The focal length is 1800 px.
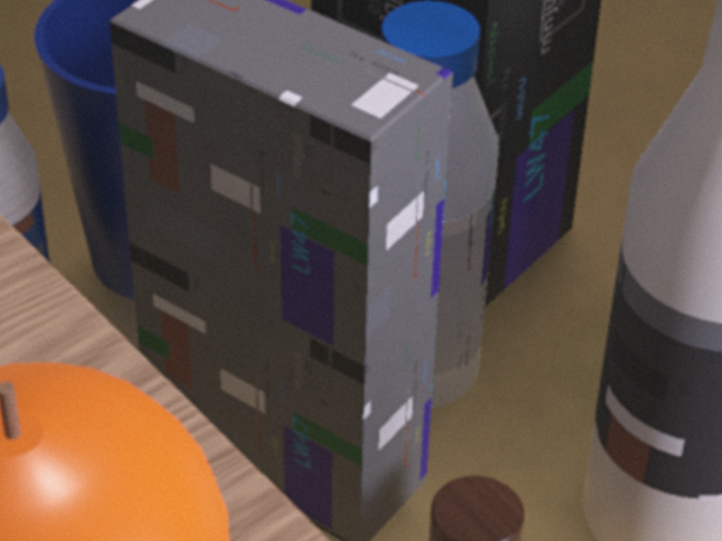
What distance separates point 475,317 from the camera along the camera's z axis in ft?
2.03

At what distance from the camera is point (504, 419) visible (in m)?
0.63

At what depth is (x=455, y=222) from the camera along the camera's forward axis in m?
0.58

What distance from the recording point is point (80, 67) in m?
0.65

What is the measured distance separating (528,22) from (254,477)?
289mm

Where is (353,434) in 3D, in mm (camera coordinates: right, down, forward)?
(-2, 50, 552)

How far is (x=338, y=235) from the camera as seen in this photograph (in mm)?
502

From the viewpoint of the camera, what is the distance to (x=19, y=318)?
1.234 feet

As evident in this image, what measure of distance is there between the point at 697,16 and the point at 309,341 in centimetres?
35.4

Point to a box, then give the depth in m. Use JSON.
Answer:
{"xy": [286, 235], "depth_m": 0.516}

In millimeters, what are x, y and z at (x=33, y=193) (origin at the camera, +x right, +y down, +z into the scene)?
(-109, -26, 601)

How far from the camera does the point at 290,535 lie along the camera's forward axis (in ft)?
1.10

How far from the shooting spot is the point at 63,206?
712 mm
